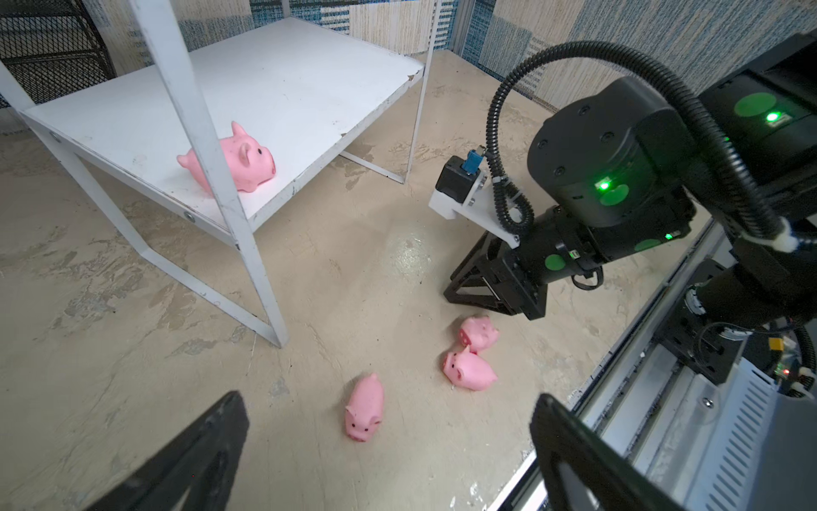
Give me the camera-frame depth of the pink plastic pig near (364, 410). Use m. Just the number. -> 0.241
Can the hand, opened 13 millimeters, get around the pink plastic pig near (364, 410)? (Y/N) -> N
